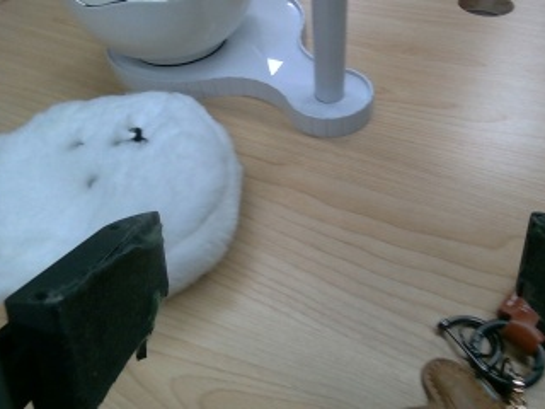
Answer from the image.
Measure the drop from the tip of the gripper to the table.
Approx. 69 millimeters.
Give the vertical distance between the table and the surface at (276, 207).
Approx. 0 millimeters.
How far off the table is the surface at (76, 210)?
Approx. 32 millimeters.
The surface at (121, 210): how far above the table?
Approx. 39 millimeters.
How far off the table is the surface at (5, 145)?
Approx. 40 millimeters.
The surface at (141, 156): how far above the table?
Approx. 42 millimeters.
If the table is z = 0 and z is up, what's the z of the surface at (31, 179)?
Approx. 36 millimeters.
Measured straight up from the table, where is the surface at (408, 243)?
Approx. 0 millimeters.
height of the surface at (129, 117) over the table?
Approx. 39 millimeters.
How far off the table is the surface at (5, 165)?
Approx. 38 millimeters.
